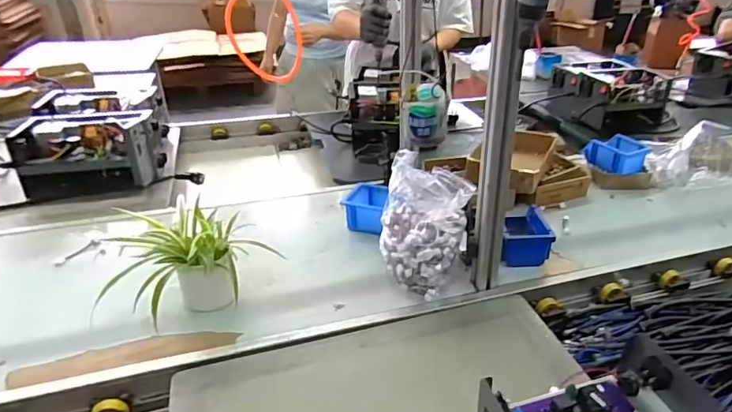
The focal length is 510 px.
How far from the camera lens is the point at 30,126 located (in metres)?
1.339

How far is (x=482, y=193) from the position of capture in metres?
0.850

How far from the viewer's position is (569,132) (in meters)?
1.699

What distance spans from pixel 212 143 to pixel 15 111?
2.182 feet

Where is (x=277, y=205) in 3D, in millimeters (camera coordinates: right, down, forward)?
(-206, 1, 1259)

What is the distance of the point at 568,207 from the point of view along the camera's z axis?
118.2 centimetres

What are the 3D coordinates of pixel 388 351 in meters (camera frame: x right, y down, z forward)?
(0.039, 0.235, 0.819)

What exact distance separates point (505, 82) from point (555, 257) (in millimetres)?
445

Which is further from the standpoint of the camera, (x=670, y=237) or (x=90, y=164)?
(x=90, y=164)

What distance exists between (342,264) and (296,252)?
10.9cm

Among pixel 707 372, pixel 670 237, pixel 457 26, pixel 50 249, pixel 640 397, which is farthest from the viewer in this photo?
pixel 457 26

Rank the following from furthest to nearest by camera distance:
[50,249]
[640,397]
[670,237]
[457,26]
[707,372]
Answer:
[457,26] → [50,249] → [670,237] → [707,372] → [640,397]

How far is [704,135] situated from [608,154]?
0.236 m

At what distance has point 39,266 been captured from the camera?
1194 millimetres

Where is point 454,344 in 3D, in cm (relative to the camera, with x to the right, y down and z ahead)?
(14.6, 22.5, 81.1)

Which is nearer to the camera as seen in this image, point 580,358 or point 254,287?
point 580,358

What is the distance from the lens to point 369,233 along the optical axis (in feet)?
3.697

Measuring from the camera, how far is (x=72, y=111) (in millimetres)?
1531

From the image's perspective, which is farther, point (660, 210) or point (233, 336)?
point (660, 210)

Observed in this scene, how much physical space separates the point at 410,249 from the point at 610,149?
720 millimetres

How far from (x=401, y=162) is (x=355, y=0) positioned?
88.1 cm

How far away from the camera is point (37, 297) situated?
1130mm

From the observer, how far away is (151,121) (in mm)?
1383
